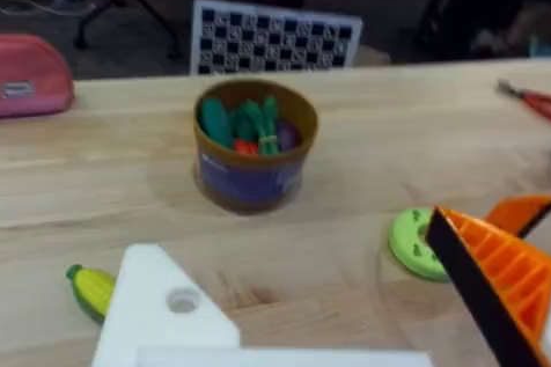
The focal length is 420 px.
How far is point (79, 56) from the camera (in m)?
2.502
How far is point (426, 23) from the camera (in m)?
2.828
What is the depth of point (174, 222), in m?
0.478
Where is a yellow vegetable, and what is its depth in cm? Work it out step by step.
Pixel: (94, 283)
Endpoints: (81, 309), (94, 269)
Apparent size = √((94 − 81)² + (309 − 269)²) = 42 px
Real size ≈ 3.8 cm
Depth = focal length × real size / apparent size = 420 × 3.8 / 42 = 38.0 cm
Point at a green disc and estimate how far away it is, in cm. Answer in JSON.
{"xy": [413, 252], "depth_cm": 45.0}
